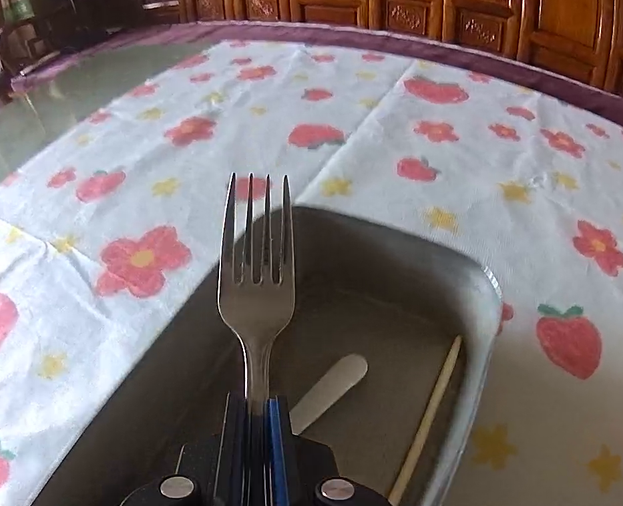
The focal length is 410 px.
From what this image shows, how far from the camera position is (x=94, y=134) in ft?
1.371

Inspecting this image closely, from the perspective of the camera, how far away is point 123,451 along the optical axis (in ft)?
0.462

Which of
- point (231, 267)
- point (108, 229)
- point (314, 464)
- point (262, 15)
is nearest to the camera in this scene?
point (314, 464)

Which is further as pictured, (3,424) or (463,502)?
(3,424)

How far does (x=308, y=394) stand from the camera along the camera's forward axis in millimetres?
181

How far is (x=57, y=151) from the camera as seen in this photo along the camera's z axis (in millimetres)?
401

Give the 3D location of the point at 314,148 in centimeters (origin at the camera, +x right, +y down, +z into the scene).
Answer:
(0.4, -9.2, 35.5)

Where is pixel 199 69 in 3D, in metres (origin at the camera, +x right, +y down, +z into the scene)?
(-0.153, -0.274, 0.546)

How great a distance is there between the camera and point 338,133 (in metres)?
0.374

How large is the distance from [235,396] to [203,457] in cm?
2.6

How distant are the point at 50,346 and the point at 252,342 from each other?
0.162 metres

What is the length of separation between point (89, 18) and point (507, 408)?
1.884 meters

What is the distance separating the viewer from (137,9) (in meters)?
1.403

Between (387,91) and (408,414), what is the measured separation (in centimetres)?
37.6

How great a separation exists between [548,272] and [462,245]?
0.065m

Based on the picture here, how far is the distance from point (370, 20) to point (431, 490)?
1.253m

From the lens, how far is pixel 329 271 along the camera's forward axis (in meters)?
0.227

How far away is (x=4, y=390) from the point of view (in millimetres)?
186

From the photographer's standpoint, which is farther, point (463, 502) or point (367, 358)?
point (367, 358)

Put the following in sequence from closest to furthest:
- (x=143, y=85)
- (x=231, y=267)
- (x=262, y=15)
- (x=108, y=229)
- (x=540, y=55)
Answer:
(x=231, y=267)
(x=108, y=229)
(x=143, y=85)
(x=540, y=55)
(x=262, y=15)

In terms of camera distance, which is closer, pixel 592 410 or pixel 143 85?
pixel 592 410

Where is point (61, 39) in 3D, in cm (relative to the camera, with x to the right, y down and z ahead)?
(-96.5, -91.8, 128.8)

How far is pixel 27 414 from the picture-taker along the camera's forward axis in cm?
17.6
